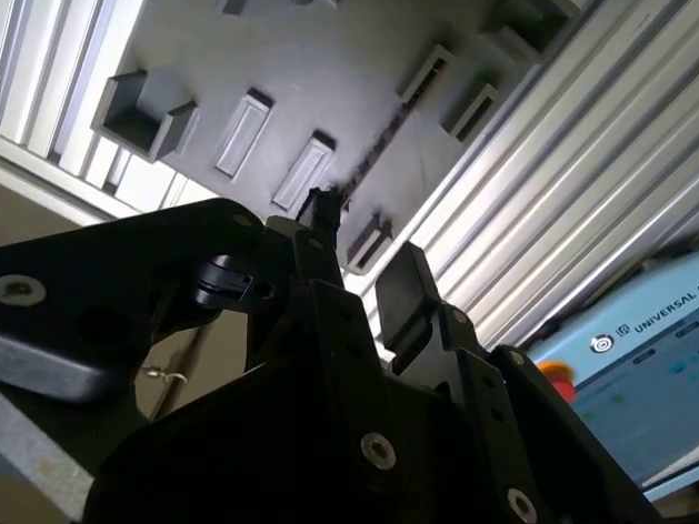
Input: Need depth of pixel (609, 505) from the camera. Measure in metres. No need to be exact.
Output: 0.08 m
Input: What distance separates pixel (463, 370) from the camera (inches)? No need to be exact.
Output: 4 in
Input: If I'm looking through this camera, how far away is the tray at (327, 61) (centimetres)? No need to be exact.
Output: 26 cm
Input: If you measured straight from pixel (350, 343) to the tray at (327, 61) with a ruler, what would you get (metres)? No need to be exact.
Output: 0.23 m
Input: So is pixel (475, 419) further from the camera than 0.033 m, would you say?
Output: yes
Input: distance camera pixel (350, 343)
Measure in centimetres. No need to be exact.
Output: 8 cm
